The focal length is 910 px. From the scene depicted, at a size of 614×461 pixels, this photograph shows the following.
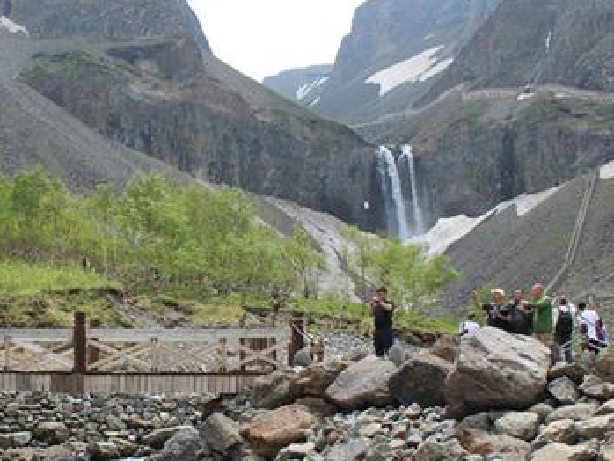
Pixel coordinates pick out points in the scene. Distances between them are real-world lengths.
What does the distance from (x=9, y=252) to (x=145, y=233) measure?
1104 cm

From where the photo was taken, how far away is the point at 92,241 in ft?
235

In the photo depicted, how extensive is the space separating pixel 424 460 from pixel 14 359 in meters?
15.0

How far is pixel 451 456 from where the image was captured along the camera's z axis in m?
14.7

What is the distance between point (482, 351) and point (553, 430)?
2.64 meters

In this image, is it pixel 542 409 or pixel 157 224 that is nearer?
pixel 542 409

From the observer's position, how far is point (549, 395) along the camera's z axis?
16.4 meters

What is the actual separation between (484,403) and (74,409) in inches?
691

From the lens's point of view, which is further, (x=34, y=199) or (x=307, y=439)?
(x=34, y=199)

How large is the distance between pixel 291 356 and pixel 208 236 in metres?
54.2

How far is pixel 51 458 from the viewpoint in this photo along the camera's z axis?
25765 mm

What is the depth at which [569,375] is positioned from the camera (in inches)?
657

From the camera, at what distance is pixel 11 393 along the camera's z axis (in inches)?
1158

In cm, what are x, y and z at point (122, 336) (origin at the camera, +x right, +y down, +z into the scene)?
(-482, 278, 2331)

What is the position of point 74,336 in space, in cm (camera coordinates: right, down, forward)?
(-588, 270, 2250)

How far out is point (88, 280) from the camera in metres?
51.9

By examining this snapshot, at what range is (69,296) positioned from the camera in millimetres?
44878

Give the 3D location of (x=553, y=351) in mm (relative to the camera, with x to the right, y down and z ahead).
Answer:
(4655, 2306, 17839)

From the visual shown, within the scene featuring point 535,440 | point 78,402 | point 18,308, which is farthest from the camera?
point 18,308

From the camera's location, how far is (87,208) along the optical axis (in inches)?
2997

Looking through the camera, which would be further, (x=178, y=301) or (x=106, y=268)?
(x=106, y=268)

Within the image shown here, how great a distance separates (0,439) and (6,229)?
41263mm

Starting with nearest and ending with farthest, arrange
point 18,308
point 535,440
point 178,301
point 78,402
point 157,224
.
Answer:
point 535,440
point 78,402
point 18,308
point 178,301
point 157,224
